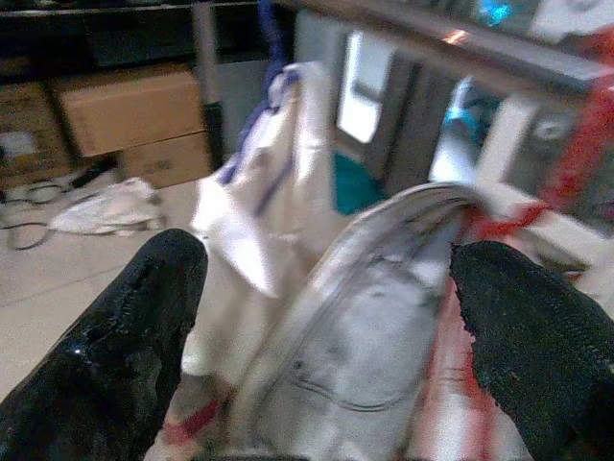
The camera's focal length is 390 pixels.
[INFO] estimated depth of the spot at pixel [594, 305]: 0.067m.
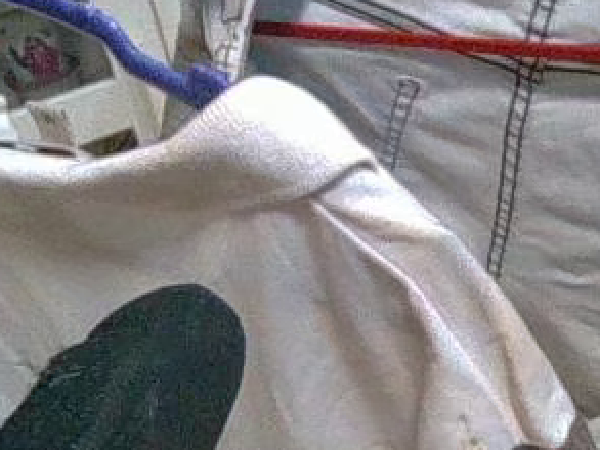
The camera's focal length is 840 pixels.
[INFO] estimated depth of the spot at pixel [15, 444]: 0.072m.
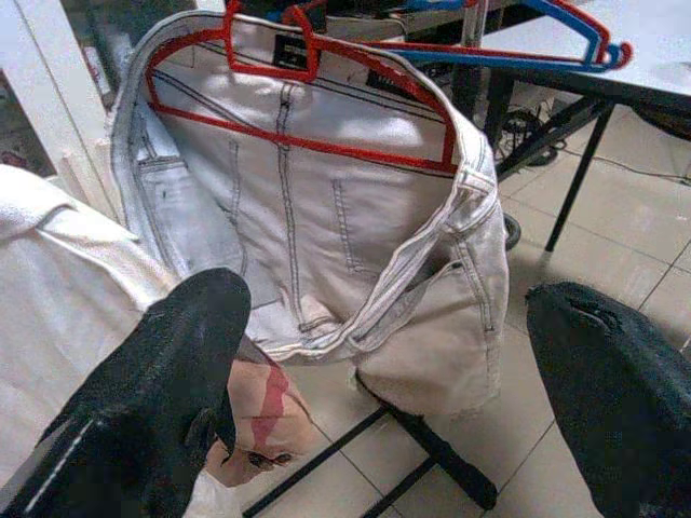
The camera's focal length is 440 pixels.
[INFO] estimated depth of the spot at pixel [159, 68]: 0.332m.
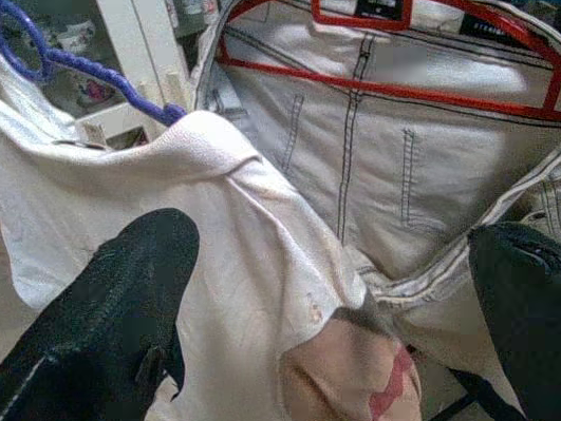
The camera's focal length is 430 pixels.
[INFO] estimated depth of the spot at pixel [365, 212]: 0.396m.
